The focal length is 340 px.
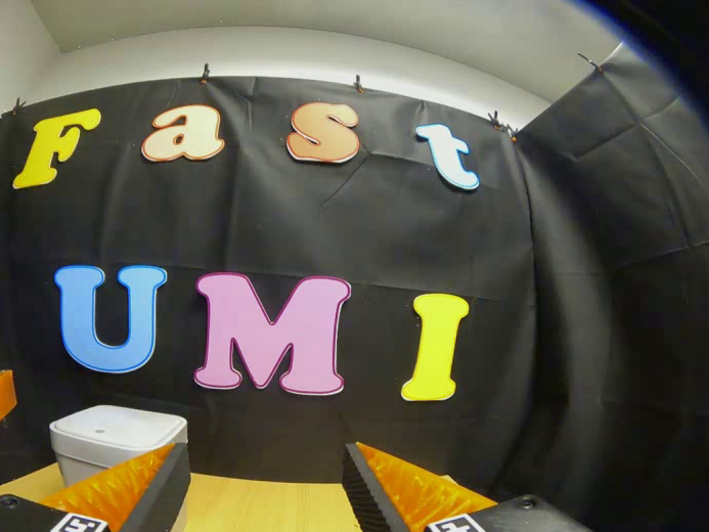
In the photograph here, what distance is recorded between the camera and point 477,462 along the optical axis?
72.0cm

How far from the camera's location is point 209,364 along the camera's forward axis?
1.917 feet

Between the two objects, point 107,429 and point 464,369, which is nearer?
point 107,429

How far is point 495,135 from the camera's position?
921 millimetres

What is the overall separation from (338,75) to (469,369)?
3.211 ft

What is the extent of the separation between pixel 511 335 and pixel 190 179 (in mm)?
888

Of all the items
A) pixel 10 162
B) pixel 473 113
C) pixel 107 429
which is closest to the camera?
pixel 107 429

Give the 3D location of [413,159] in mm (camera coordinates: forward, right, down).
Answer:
(796, 168, -311)

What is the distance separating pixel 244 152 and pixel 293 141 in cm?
12.2

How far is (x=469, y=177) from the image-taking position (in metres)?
0.83

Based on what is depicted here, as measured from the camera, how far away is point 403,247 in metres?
0.72

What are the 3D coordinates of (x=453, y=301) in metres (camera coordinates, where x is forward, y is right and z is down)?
(0.731, 0.235, 0.083)

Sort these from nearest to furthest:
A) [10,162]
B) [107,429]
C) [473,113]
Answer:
[107,429] < [10,162] < [473,113]

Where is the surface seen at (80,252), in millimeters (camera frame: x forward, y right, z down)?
(550, -614, -64)

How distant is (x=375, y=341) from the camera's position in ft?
2.21

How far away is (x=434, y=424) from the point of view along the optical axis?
696mm

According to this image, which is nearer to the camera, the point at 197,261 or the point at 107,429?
the point at 107,429

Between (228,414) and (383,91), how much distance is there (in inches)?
41.70

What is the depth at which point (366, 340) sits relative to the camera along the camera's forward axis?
2.193 ft

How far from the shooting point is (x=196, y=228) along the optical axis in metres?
0.62

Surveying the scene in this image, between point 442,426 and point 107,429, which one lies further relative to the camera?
point 442,426

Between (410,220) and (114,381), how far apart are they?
802 millimetres

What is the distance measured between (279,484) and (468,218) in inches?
34.26
